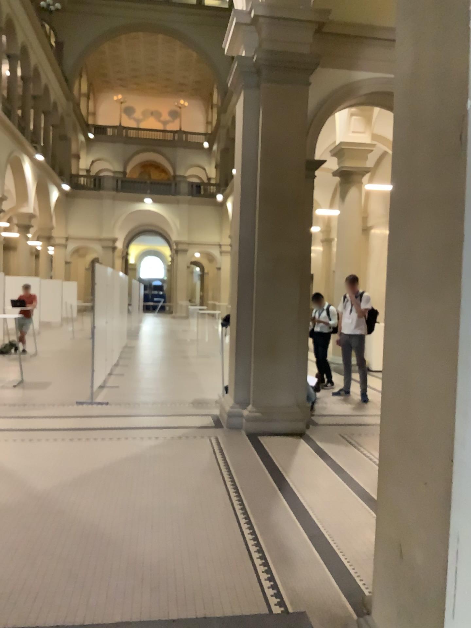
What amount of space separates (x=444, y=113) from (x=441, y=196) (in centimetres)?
26

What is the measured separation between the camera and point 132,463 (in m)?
4.70

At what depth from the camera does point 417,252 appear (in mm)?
1814

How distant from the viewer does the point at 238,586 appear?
277cm

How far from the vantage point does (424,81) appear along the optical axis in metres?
1.79

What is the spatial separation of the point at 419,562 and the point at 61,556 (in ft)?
7.03

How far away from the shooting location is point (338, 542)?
10.9ft

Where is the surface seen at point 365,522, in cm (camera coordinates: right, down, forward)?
(90, 148, 362)

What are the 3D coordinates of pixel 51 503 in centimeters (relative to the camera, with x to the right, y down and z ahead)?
(-131, 140, 377)

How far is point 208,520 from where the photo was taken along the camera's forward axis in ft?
11.7

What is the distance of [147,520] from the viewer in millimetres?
3549

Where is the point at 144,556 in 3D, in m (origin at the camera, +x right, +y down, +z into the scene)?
(-0.52, 1.44, 3.06)

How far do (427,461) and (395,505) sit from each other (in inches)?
13.0

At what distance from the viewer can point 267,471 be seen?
15.2 feet

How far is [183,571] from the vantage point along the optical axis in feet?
9.52

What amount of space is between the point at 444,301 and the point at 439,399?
0.31 metres
